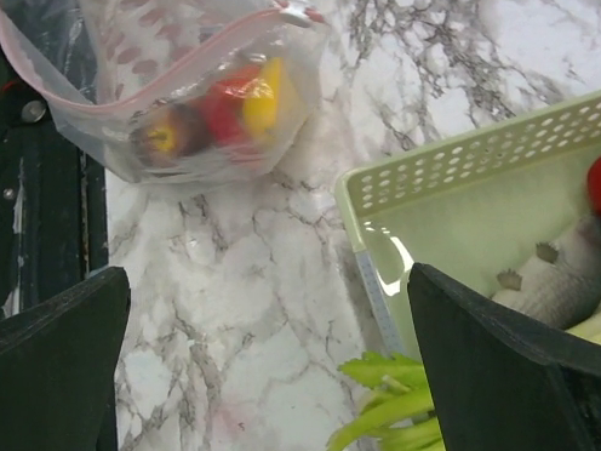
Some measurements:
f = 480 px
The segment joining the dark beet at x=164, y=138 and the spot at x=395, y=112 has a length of 11.2 inches.
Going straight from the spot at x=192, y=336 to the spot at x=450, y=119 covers 12.5 inches.
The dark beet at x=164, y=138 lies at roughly 10.1 inches from the camera.
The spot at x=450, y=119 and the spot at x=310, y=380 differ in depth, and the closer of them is the spot at x=310, y=380.
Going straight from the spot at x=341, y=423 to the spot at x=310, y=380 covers 1.6 inches.
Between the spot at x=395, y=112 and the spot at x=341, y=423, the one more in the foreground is the spot at x=341, y=423.
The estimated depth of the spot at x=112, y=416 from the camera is 15.9 inches.
